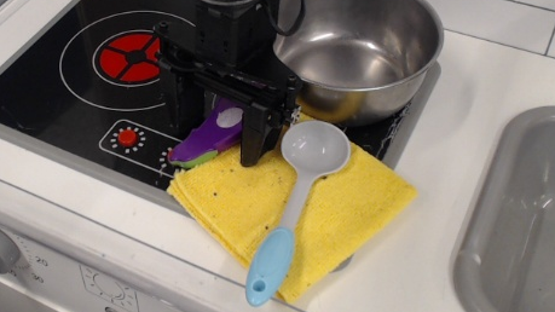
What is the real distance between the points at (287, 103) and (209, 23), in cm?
6.2
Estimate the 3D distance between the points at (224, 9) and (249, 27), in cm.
2.8
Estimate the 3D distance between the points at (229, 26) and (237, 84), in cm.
4.7
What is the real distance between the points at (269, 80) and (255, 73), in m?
0.010
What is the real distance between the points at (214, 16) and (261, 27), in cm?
3.4
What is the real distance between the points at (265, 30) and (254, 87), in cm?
3.4
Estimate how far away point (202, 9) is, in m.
0.402
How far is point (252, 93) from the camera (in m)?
0.427
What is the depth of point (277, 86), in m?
0.406
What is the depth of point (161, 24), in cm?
44.6
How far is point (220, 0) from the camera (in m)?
0.384
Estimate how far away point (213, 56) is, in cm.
41.7
